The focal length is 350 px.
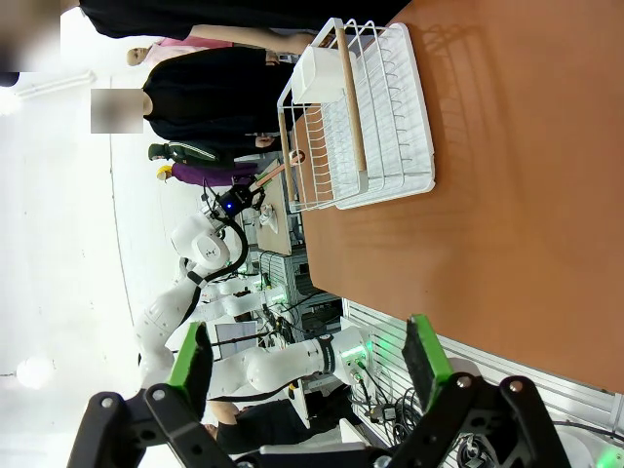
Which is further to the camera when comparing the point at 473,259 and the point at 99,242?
the point at 99,242

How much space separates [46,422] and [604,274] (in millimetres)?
4501

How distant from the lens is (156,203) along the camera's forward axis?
320.3 cm

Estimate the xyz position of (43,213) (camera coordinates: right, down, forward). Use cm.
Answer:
(-270.9, -28.0, 281.4)

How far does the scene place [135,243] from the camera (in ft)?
10.267

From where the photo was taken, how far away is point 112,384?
2.993 m

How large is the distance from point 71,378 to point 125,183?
2.107 m

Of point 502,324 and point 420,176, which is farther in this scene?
point 420,176

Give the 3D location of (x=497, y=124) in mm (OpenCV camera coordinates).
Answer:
(253, -159, 419)

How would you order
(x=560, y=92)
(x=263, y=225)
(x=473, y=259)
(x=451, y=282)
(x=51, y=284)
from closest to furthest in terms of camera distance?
(x=560, y=92) < (x=473, y=259) < (x=451, y=282) < (x=263, y=225) < (x=51, y=284)

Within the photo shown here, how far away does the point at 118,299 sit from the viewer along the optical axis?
306.1cm

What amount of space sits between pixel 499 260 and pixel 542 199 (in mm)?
121

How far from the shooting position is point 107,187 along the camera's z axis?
3.046 metres

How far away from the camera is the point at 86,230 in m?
2.970

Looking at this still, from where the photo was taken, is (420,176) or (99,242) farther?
(99,242)

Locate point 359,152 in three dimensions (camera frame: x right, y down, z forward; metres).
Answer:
(0.067, -0.128, 0.498)

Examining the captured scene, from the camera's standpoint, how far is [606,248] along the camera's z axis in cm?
28.7

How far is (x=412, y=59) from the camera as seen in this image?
56.0 centimetres

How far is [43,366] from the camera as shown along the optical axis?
275.2 centimetres

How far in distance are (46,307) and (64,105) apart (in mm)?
2106

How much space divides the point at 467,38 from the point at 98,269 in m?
3.510

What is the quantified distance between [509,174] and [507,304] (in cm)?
18.5

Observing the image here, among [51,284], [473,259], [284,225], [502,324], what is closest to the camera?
[502,324]
